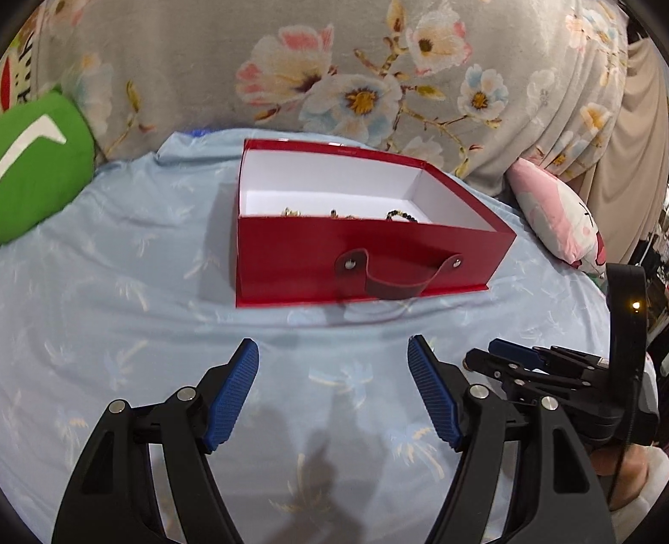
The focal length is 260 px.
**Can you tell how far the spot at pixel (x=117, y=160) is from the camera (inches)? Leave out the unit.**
15.4

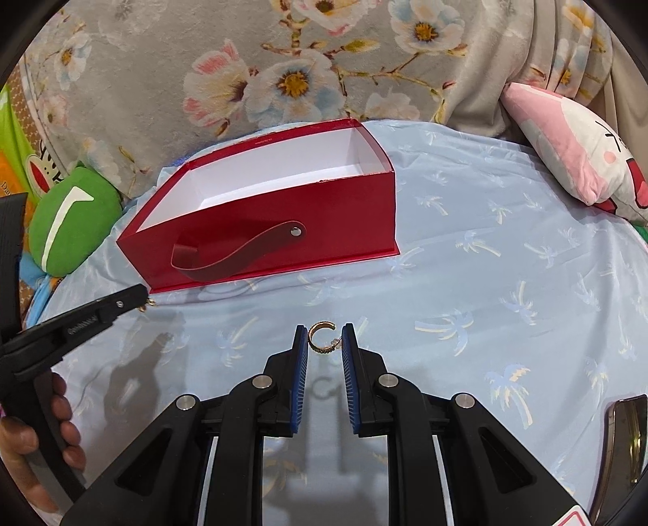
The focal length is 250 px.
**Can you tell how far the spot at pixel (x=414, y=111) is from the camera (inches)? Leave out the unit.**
18.6

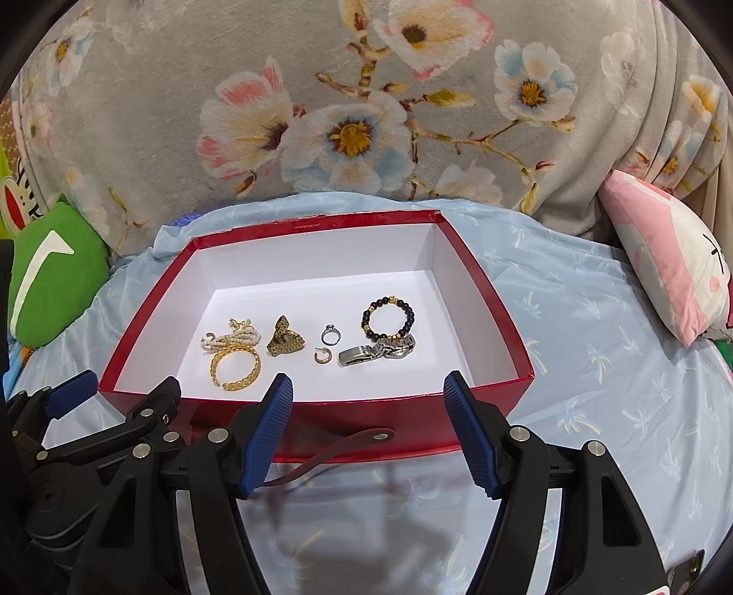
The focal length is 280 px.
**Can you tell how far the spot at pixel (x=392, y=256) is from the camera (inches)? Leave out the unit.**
14.5

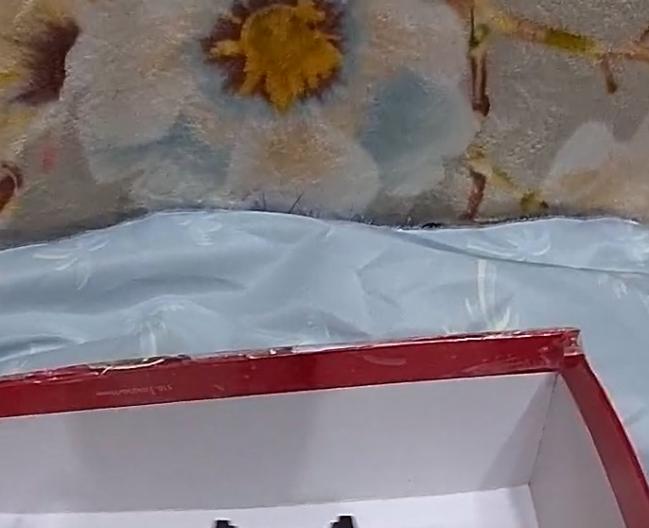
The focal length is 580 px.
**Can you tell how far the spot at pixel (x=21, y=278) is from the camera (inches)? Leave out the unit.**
12.9

